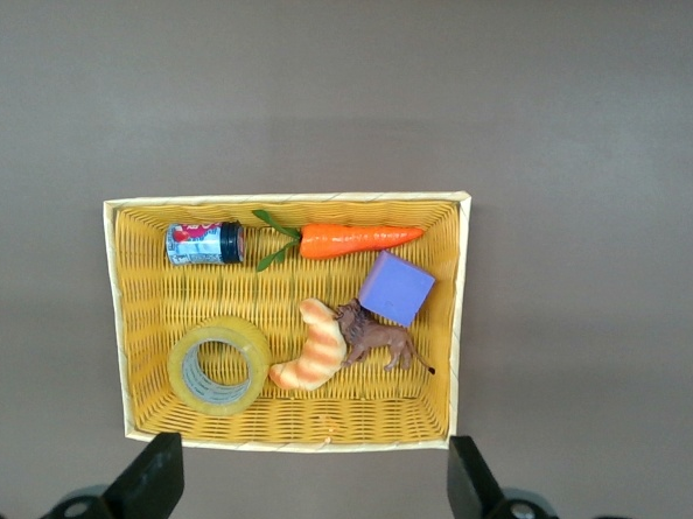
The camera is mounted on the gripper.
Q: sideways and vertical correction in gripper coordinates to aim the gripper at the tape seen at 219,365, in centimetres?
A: left: 14.9 and down: 9.3
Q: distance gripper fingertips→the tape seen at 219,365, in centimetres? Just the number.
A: 43.6
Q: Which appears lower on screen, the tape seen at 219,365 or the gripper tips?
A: the gripper tips
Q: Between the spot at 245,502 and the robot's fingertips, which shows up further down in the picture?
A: the spot at 245,502
